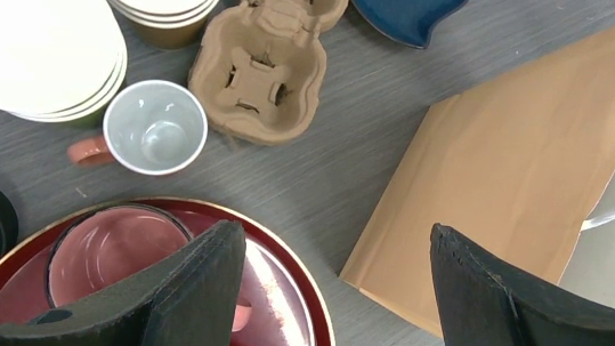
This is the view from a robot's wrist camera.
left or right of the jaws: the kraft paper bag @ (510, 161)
right
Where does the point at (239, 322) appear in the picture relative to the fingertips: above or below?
below
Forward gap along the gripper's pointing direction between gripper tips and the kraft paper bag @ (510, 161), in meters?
0.106
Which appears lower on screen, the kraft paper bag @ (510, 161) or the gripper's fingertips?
the gripper's fingertips
